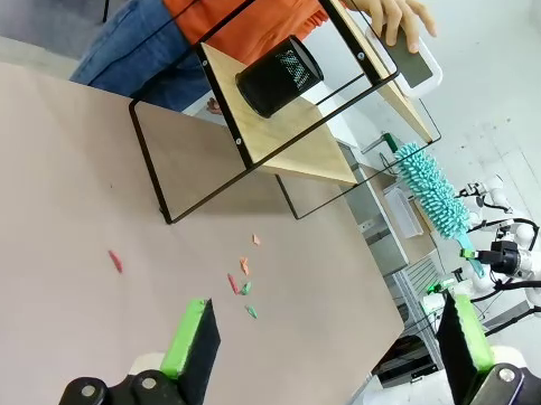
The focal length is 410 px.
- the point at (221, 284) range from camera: 0.58 metres
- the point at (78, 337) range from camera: 0.36 metres
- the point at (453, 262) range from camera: 3.23 metres
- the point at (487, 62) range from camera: 3.17 metres
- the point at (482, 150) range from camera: 3.24 metres
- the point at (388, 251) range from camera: 3.09 metres
